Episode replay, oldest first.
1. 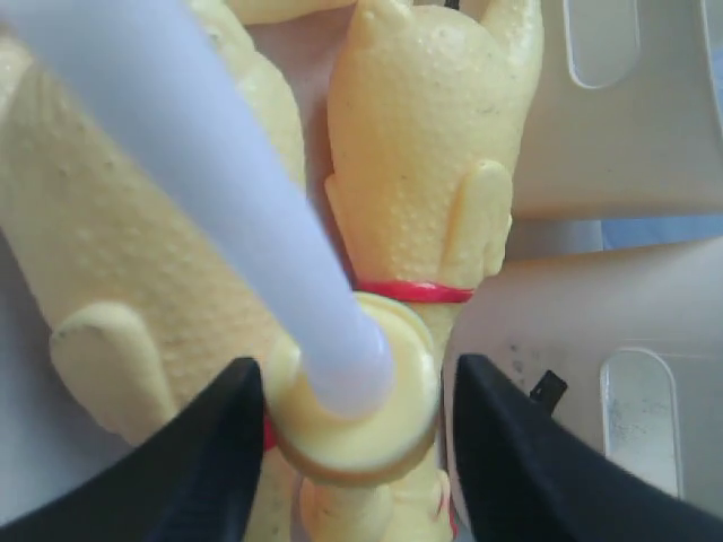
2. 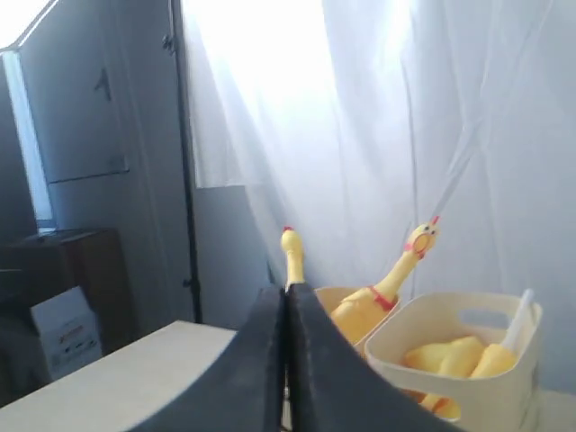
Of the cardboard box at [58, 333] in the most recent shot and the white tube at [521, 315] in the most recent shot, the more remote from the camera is the cardboard box.
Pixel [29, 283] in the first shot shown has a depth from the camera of 0.14 m.
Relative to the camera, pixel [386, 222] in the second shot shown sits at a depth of 0.93 m.
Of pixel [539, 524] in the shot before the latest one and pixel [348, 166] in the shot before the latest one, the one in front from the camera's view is pixel [539, 524] in the shot before the latest one.
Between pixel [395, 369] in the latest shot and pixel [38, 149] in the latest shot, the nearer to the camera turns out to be pixel [395, 369] in the latest shot.
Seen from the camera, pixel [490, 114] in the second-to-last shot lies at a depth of 0.22 m.
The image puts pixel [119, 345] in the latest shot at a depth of 2.21 m.
